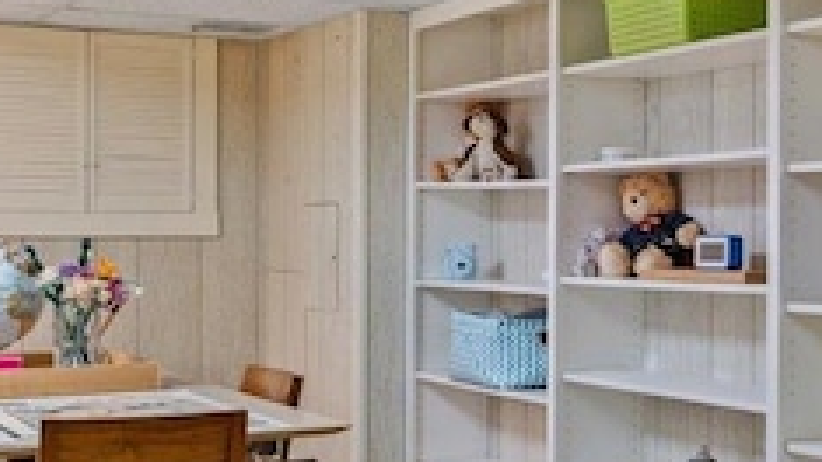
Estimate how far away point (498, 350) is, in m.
4.871
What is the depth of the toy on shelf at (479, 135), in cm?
508.2
